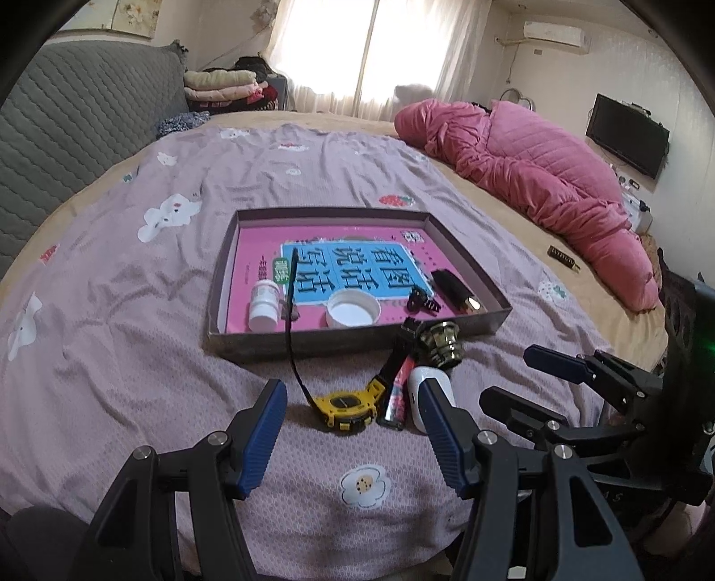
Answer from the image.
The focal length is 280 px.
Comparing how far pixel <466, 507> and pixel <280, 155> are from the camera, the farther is pixel <280, 155>.
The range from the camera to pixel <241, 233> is 34.3 centimeters.
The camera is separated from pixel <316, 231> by 37.3 centimeters.
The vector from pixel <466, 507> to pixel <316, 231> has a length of 36.9 centimeters.
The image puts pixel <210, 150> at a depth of 58.9 centimeters.
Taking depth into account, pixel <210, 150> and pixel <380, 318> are 69.9 centimeters apart.
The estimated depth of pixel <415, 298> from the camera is 28.0 centimeters.
